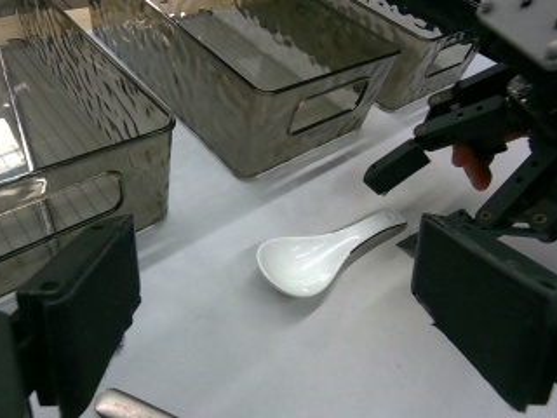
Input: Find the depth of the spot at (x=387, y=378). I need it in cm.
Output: 20.9
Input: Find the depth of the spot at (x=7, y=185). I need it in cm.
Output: 14.4
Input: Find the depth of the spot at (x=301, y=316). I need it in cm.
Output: 22.2
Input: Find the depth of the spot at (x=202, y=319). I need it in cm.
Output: 20.6
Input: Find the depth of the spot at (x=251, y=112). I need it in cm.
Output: 23.7
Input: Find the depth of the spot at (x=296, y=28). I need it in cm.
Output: 37.4
